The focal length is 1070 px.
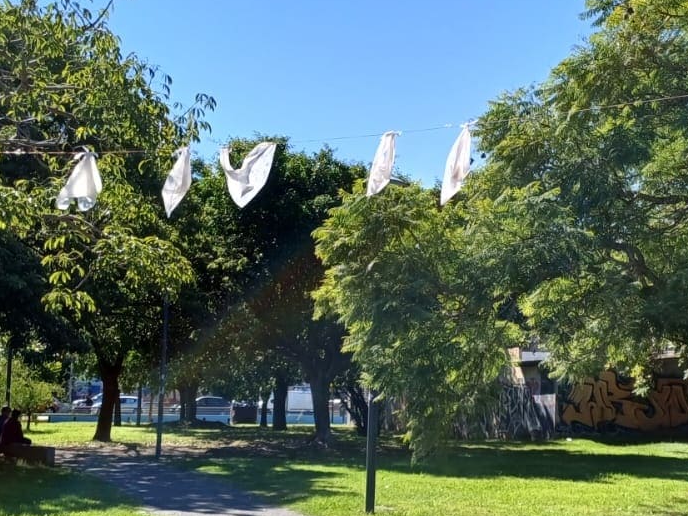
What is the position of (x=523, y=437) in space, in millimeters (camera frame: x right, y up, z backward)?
(6136, -6135, -35770)

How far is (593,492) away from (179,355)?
15.0 metres

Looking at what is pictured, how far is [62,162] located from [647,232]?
5639mm

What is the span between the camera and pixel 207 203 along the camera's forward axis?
26578 millimetres

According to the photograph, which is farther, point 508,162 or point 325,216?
point 325,216

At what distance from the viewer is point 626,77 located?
10.3m

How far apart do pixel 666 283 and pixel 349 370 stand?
1999 cm

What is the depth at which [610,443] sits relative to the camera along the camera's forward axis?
32.5 meters

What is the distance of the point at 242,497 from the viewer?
15.2 meters

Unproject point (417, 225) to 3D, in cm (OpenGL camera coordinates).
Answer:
(83, 36, -1195)

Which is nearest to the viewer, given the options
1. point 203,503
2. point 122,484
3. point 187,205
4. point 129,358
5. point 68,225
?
point 68,225

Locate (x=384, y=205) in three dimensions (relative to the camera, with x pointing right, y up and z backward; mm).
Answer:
(463, 579, -11948)

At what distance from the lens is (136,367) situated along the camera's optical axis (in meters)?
39.0

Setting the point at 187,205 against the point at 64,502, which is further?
the point at 187,205

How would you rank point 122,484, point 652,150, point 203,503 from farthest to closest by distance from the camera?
point 122,484
point 203,503
point 652,150

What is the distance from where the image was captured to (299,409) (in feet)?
214

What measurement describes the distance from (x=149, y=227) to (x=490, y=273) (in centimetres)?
833

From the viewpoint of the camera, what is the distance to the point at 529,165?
10.5m

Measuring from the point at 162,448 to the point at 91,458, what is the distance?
418 centimetres

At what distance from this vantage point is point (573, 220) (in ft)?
32.3

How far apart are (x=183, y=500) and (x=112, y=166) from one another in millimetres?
6531

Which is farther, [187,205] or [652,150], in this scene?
[187,205]

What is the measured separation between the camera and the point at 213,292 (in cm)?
2729
